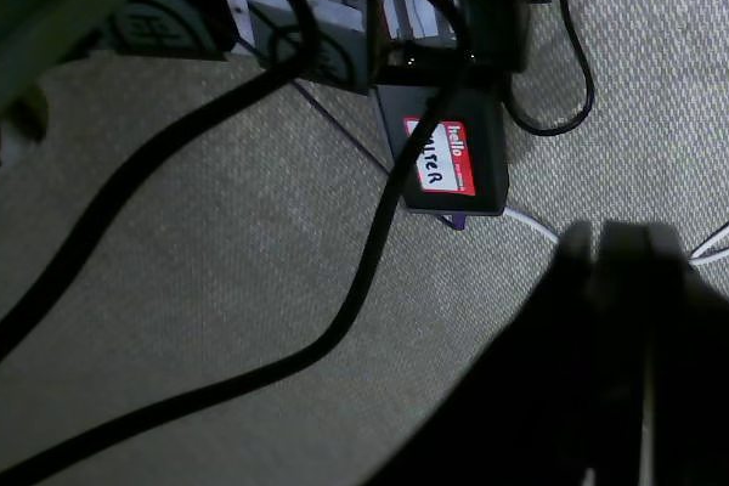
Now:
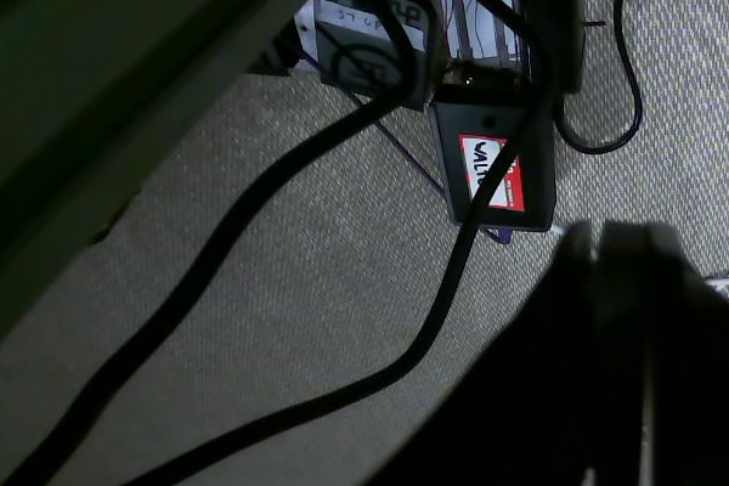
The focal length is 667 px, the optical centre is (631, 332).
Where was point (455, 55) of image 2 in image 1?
[394, 35]
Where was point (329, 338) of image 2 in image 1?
[290, 332]
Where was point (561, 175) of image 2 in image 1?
[516, 158]
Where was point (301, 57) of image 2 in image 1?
[237, 41]
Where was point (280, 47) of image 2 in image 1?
[212, 31]
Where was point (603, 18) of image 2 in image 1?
out of view
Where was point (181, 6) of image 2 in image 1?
out of view
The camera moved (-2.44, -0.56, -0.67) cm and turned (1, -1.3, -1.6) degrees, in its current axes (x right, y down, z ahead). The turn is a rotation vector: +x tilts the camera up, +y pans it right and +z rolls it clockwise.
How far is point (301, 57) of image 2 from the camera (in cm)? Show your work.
Same point in image 1: (237, 41)
Lens distortion: small
Without the rotation = (237, 41) rotated by (-1, 1.3, 1.6) degrees = (268, 48)
Shift in x = 268 − 301 = -33 px
Pixels from centre = 268 − 631 = -363 px
Depth = (focal length × move right − pixels from centre × move ahead) ÷ shift = (667 × (-2.44) − (-363) × (-0.67)) ÷ (-33) = (-1627.48 − 243.21) ÷ (-33) = -1870.69 ÷ (-33) = 56.7 cm
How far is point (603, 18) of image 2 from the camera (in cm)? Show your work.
Same point in image 1: out of view, so can't triangulate
Depth ≈ 54.4 cm
